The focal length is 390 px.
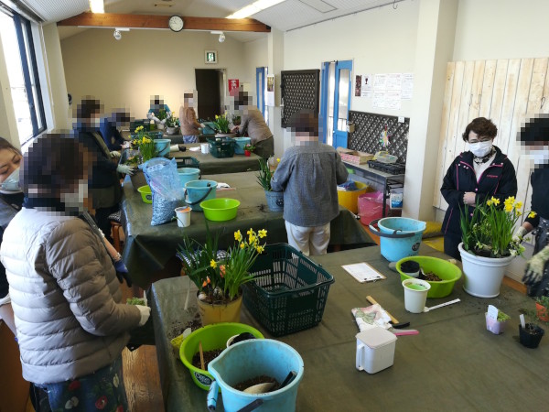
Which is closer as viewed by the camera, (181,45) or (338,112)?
(338,112)

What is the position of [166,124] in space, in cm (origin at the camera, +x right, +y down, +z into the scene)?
(-208, -157, 761)

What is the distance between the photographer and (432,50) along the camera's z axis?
155 inches

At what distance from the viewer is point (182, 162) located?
151 inches

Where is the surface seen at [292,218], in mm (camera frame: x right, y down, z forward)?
(122, 84, 2680)

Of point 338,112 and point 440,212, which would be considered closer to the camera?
point 440,212

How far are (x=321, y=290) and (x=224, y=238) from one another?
1.32 meters

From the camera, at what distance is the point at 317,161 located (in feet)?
8.35

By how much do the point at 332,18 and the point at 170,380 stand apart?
623cm

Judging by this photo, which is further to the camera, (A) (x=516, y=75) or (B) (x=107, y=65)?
(B) (x=107, y=65)

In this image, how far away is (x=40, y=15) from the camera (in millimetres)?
5902

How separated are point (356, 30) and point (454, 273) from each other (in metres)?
4.82

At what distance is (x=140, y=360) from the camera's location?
8.41 ft

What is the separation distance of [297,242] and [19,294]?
1827 mm

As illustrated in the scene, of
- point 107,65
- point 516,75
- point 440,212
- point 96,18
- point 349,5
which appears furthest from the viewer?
point 107,65

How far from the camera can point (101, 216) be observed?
3506 mm

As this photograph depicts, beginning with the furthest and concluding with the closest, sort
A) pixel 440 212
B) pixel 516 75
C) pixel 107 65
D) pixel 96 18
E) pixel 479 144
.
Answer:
1. pixel 107 65
2. pixel 96 18
3. pixel 440 212
4. pixel 516 75
5. pixel 479 144

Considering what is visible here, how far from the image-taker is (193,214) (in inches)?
111

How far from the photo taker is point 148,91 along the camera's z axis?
10.1 m

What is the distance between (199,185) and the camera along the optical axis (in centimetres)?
301

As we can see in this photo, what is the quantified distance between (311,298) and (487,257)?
0.75m

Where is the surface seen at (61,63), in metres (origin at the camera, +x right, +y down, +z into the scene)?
(-3.95, -2.64, 7.30)

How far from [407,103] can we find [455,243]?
99.5 inches
